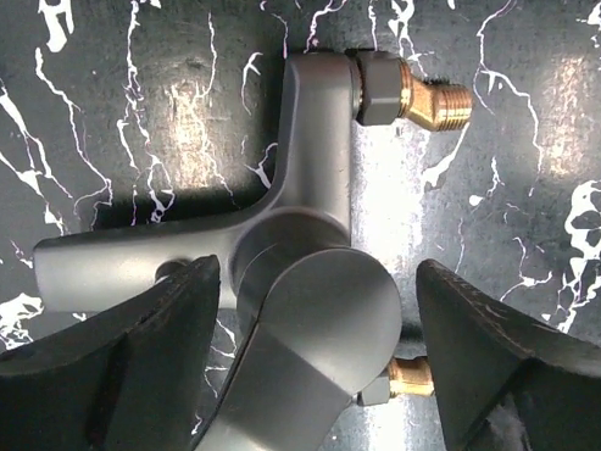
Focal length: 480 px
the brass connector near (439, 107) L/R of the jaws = right
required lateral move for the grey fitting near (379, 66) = right
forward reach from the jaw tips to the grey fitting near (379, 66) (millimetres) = 80
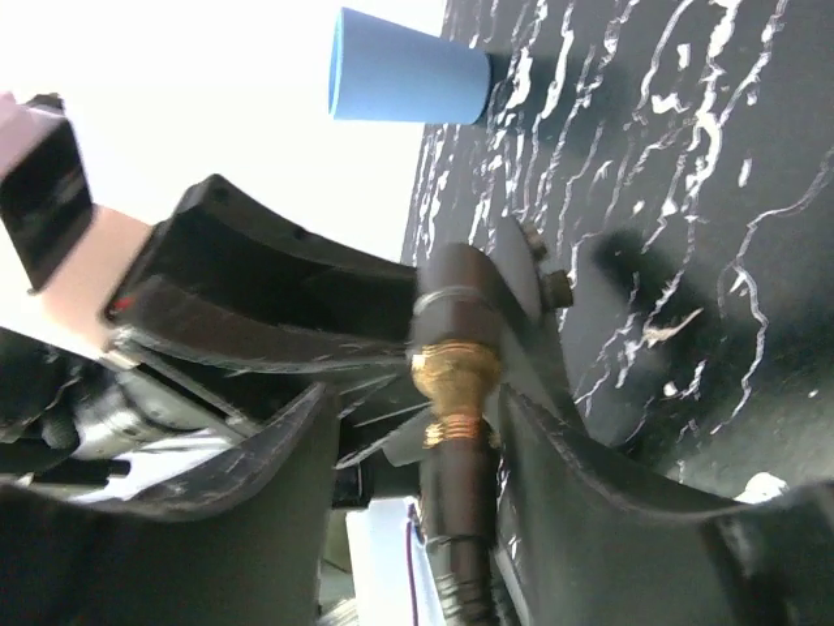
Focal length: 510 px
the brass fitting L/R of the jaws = right
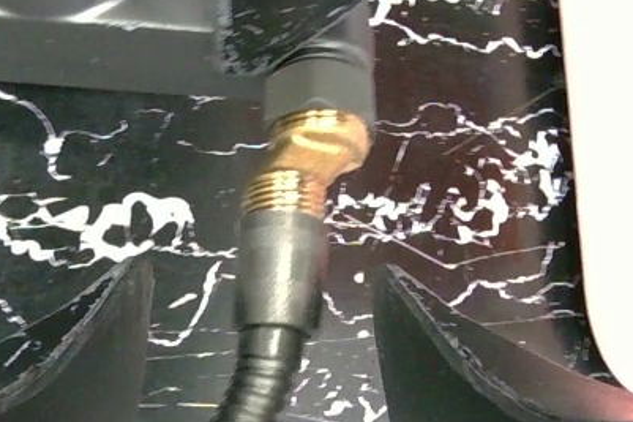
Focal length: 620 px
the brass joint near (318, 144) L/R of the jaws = right
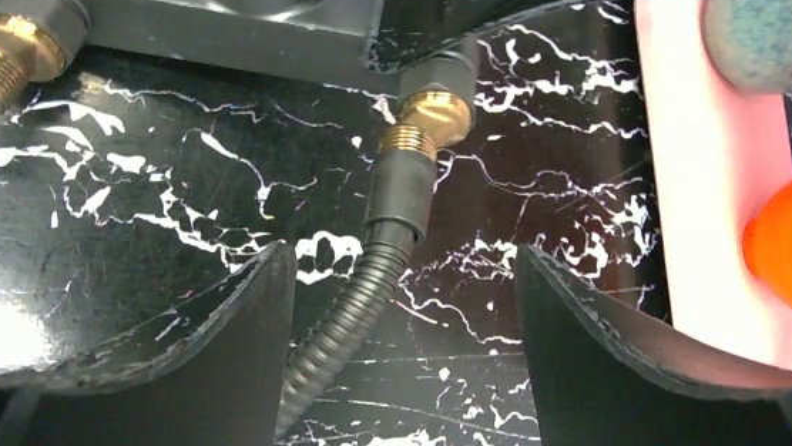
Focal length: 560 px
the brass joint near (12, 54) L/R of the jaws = left
